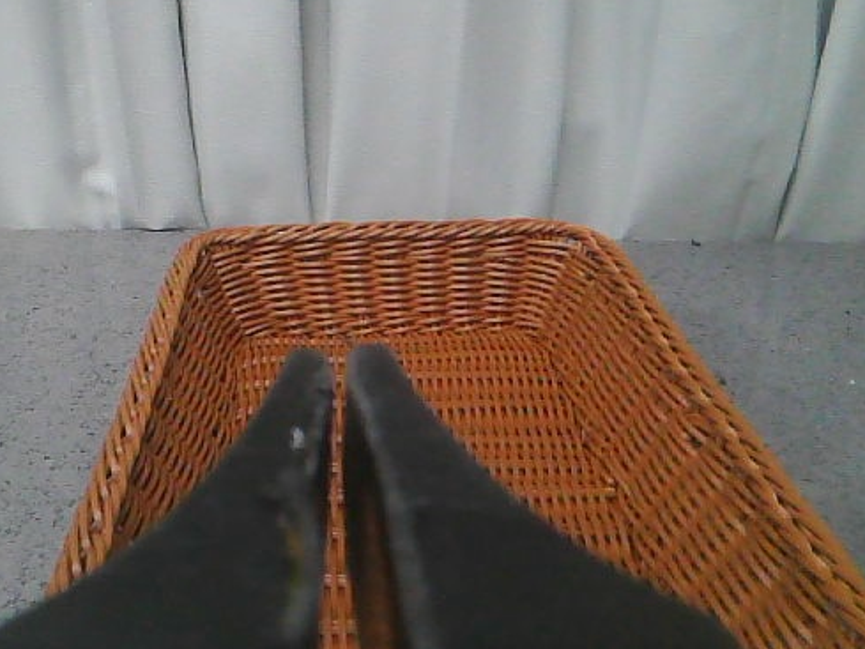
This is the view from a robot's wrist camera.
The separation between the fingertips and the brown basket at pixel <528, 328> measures 41 cm.
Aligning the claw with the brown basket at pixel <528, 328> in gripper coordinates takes 12 cm to the right and 17 cm down.
